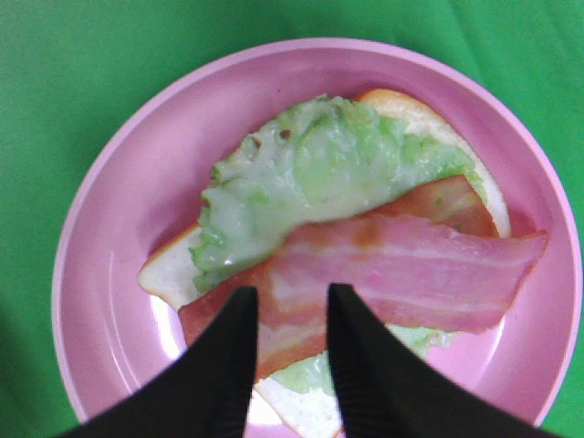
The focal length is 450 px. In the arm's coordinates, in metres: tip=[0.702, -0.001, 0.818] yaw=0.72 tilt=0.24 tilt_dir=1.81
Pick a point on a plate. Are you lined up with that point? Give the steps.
Plate: at (119, 337)
Where the gripper would land: (272, 261)
Offset right in the picture ≈ -0.062 m
Offset up in the picture ≈ -0.037 m
Picture right, in the arm's axes = (cos(yaw), sin(yaw)) = (cos(0.72), sin(0.72)) = (0.752, 0.659)
Picture up, in the arm's axes = (-sin(yaw), cos(yaw)) = (-0.659, 0.752)
Move = offset right × picture right + offset up × picture up = -0.062 × (0.752, 0.659) + (-0.037) × (-0.659, 0.752) = (-0.022, -0.069) m
Goal = tip + move = (0.702, -0.001) + (-0.022, -0.069) = (0.680, -0.070) m
Length of the move = √((-0.022)² + (-0.069)²) = 0.072 m
Lined up (within 0.02 m)? 0.072 ≥ 0.02, so no
